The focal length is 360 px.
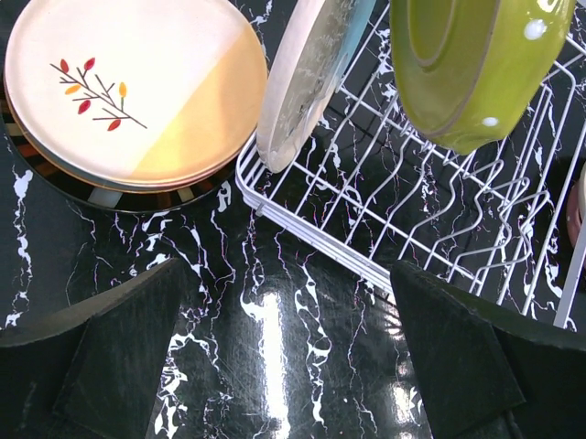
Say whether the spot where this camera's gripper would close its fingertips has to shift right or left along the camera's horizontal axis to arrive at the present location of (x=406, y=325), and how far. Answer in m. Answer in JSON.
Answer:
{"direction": "right", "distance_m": 0.043}

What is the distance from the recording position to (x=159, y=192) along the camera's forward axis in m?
0.320

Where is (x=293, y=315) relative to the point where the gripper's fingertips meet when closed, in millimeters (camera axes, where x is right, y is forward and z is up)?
(1, 210, -74)

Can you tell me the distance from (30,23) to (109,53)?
0.061 metres

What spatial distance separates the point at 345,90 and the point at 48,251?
349 mm

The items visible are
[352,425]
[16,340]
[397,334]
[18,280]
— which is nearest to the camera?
[16,340]

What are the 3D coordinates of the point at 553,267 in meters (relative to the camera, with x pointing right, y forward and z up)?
(0.336, 0.458, -0.058)

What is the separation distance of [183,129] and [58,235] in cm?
14.8

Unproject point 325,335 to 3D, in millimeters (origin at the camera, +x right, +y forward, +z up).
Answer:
(32, 364, -115)

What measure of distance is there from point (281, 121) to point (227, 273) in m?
0.164

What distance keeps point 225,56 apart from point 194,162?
4.19 inches

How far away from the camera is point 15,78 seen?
0.907ft

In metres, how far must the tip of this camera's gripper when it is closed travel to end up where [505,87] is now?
0.122

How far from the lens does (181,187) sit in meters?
0.312

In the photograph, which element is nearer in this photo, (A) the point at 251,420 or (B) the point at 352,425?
(A) the point at 251,420

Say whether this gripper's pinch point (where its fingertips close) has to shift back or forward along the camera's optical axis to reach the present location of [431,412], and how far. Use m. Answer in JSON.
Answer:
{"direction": "back", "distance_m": 0.040}

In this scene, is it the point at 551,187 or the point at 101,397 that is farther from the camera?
the point at 551,187

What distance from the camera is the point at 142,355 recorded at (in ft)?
0.343

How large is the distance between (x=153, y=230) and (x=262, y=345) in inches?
5.97

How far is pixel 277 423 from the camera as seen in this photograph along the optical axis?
0.337 metres

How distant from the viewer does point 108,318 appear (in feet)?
0.281

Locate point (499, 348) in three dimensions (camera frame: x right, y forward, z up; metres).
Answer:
(0.043, 0.074, -0.026)

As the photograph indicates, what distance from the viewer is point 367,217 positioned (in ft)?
1.310

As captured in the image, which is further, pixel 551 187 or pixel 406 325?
pixel 551 187

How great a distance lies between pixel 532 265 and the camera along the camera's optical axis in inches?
17.70

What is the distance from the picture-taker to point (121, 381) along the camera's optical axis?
9.2 centimetres

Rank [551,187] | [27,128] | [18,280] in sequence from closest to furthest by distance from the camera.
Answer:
[27,128] < [18,280] < [551,187]
